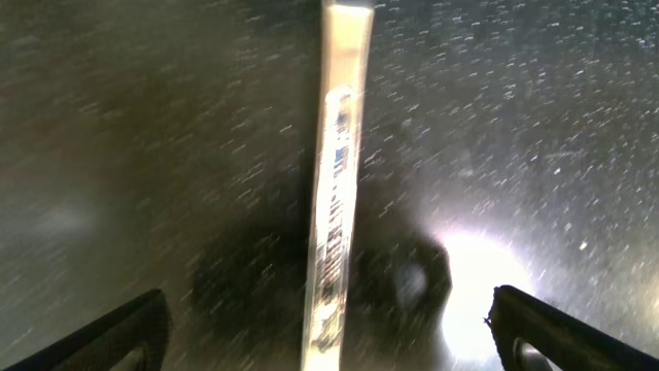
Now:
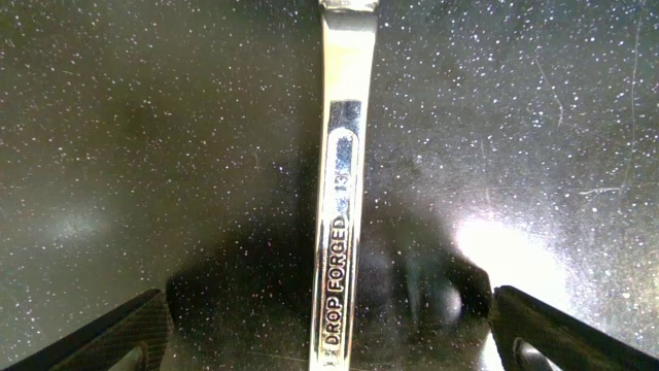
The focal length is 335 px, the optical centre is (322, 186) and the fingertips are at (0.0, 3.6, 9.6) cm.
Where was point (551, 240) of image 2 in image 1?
[520, 197]
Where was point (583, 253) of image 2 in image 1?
[548, 208]
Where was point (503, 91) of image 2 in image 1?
[481, 65]
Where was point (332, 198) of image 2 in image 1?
[331, 153]
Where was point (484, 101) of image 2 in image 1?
[464, 74]
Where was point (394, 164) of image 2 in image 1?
[387, 126]
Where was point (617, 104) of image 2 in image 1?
[577, 80]
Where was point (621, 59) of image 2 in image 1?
[580, 41]
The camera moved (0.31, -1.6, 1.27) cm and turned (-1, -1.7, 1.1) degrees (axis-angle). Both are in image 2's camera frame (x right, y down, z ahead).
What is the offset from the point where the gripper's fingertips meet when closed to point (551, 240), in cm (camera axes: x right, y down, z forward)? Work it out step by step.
Match in image 1: (520, 197)
Lens distortion: small
With the camera's turn undone = (520, 197) rotated by (1, 1.7, -1.1) degrees = (534, 187)
Parallax in y = 187 - 240 = -53 px
Pixels from centre = 187 - 186 = 1 px
Depth = (focal length · move down - pixels from centre · move ahead) / parallax = (335 · (-1.6) - 1 · 1.27) / (-53) = (-536 - 1.27) / (-53) = -537.27 / (-53) = 10.1 cm
Right of the camera = (x - centre x) · depth / focal length = (551 - 322) · 10.1 / 335 = 6.9 cm
Down from the camera = (y - centre y) · depth / focal length = (240 - 186) · 10.1 / 335 = 1.6 cm
Offset = (right, down, depth) - fingertips = (6.9, 1.6, 10.1) - (0.0, 3.6, 9.6) = (6.9, -2.0, 0.5) cm
Between the fingers? no
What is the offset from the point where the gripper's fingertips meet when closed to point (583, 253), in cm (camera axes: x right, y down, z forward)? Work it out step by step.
Match in image 1: (548, 208)
Lens distortion: small
With the camera's turn undone = (548, 208) rotated by (1, 1.7, -1.1) degrees = (563, 198)
Parallax in y = 198 - 253 = -55 px
Pixels from centre = 198 - 186 = 12 px
Depth = (focal length · move down - pixels from centre · move ahead) / parallax = (335 · (-1.6) - 12 · 1.27) / (-55) = (-536 - 15.24) / (-55) = -551.24 / (-55) = 10.0 cm
Right of the camera = (x - centre x) · depth / focal length = (583 - 322) · 10.0 / 335 = 7.8 cm
Down from the camera = (y - centre y) · depth / focal length = (253 - 186) · 10.0 / 335 = 2.0 cm
Offset = (right, down, depth) - fingertips = (7.8, 2.0, 10.0) - (0.0, 3.6, 9.6) = (7.8, -1.6, 0.4) cm
Between the fingers? no
